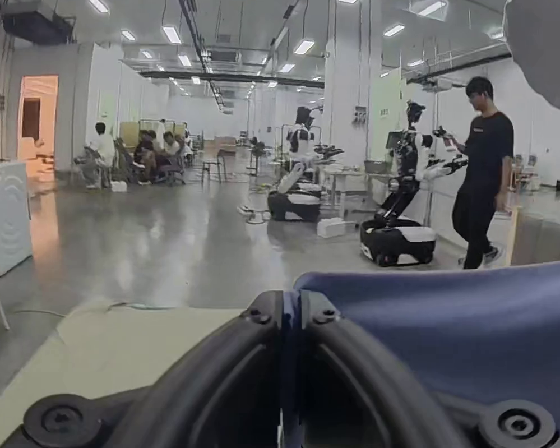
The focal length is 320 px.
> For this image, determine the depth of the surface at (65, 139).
Approx. 5.96 meters
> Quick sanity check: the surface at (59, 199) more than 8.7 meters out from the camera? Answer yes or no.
No
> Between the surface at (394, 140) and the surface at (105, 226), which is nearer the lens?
The surface at (394, 140)
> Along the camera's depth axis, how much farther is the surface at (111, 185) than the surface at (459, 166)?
Approx. 2.92 meters
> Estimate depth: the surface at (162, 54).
Approx. 7.37 meters
